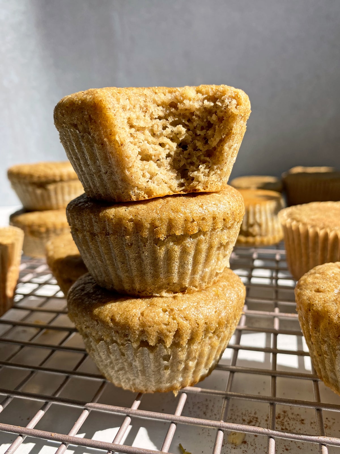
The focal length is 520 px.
Distance of the bitten muffin @ <152, 138> relative to the muffin base @ <157, 361>?
roughly 8.6 centimeters
Compute the depth of the spot at pixel <189, 285> in camera coordinates.
roughly 21.0 centimeters
distance from camera to the muffin base @ <157, 361>?
roughly 20.5 centimeters
What's the depth to the bitten muffin @ <152, 138>?
roughly 19.5 centimeters
What's the distance from my viewpoint to the muffin top @ <157, 311>?
roughly 19.9 centimeters
Please determine how far apart the spot at pixel <119, 277> and the muffin top @ <157, 311> are.
roughly 2.2 centimeters
